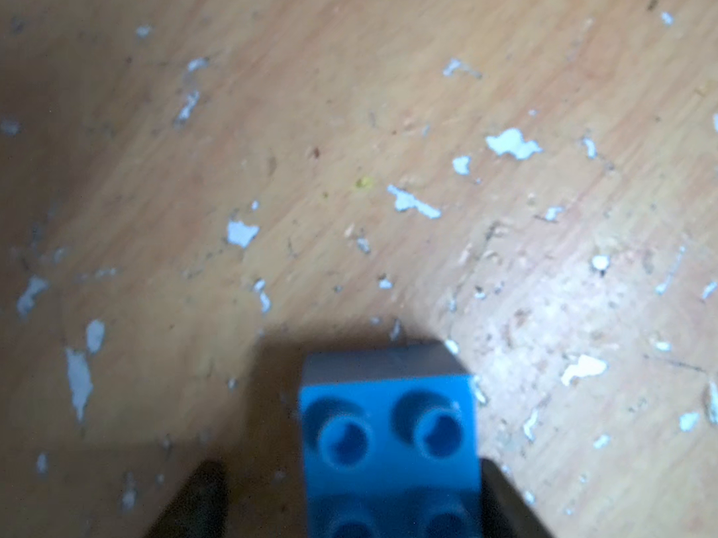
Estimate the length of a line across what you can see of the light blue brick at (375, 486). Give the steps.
True span ≈ 3.0 cm
Edges: (306, 492), (481, 479)
Span in pixels = √((481 - 306)² + (492 - 479)²) = 175 px
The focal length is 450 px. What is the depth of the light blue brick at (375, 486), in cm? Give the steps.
Depth = focal length · true span / span in pixels = 450 · 3.0 / 175 = 7.7 cm
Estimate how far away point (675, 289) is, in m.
0.099
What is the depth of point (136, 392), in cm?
9.3
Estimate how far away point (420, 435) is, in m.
0.074
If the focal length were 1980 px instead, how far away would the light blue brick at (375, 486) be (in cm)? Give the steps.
Depth = focal length · true span / span in pixels = 1980 · 3.0 / 175 = 33.9 cm
